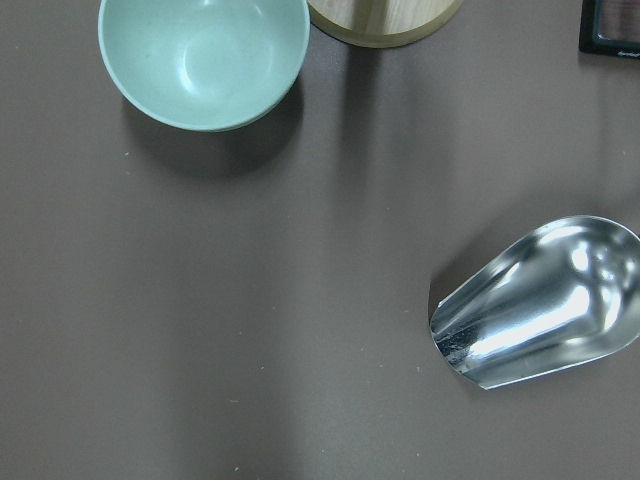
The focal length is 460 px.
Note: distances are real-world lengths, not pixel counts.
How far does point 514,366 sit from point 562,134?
17.7 centimetres

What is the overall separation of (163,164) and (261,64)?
0.344 feet

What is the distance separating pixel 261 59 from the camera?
34.5cm

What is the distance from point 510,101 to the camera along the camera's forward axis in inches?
13.78

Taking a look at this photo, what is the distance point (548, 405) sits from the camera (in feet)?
1.130

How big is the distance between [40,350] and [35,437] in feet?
0.212

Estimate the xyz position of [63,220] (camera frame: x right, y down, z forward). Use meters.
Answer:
(-0.193, -0.013, 0.346)

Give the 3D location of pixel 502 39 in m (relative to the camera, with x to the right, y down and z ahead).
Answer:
(0.138, -0.151, 0.351)

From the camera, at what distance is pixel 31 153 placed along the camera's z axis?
1.139 feet

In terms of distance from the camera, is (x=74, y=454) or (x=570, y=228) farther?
(x=74, y=454)

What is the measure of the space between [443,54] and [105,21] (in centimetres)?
23.8

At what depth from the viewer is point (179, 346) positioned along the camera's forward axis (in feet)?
1.129

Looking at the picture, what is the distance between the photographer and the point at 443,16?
1.130 feet

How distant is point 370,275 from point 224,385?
13.6cm

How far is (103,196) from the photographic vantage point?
34.7cm

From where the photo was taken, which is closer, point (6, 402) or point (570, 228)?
point (570, 228)

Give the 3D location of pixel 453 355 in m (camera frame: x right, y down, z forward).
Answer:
(0.097, 0.086, 0.339)

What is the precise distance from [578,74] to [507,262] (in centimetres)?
16.0

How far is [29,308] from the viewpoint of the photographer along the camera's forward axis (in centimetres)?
34.4

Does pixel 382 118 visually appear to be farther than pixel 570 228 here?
Yes

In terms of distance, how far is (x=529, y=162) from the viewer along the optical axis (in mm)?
349
